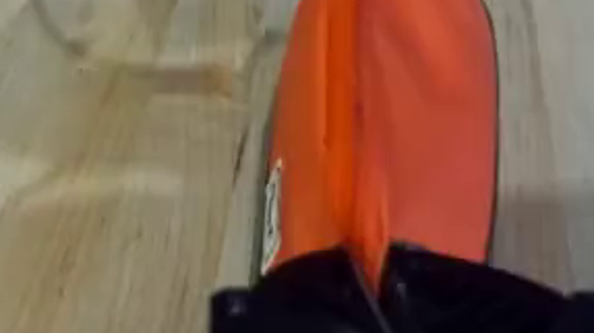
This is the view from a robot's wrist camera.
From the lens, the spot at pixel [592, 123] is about 36.6cm away.
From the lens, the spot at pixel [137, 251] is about 29.3cm away.
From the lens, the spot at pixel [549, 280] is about 30.8cm away.
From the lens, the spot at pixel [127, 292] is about 28.1cm away.
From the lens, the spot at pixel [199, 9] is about 38.8cm away.
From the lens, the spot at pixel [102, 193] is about 30.8cm away.
